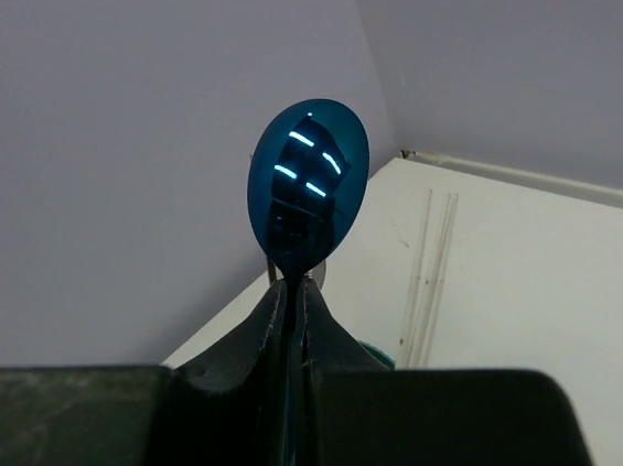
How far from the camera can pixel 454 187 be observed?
1.705ft

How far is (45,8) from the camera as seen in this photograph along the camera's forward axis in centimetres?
34.4

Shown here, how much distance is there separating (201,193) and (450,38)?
31.8 cm

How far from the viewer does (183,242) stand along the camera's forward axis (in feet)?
1.560

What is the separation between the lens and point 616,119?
0.404 meters

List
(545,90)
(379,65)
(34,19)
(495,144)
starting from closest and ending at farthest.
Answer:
(34,19) < (545,90) < (495,144) < (379,65)

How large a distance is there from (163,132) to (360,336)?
27.4 centimetres

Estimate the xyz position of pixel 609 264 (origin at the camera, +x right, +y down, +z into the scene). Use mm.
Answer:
(253, 27, 367)

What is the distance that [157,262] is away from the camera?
1.517ft

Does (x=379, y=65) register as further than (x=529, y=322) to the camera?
Yes

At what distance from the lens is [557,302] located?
1.172 feet

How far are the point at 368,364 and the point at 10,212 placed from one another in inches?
15.54

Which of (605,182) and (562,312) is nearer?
(562,312)

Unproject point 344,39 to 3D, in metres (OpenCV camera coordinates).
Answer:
(0.041, -0.238, 0.534)

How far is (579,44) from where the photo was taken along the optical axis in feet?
1.250

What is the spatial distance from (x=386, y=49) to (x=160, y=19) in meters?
0.275

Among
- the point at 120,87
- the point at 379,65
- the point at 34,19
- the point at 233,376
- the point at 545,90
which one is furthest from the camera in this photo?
the point at 379,65

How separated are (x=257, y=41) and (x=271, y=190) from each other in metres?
0.390

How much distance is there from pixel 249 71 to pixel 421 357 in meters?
0.337

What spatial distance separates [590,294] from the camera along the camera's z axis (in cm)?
35.2

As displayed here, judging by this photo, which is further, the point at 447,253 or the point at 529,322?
the point at 447,253

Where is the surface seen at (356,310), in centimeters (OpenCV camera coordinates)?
(4.4, 7.6, 42.9)

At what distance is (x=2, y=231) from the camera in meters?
0.367
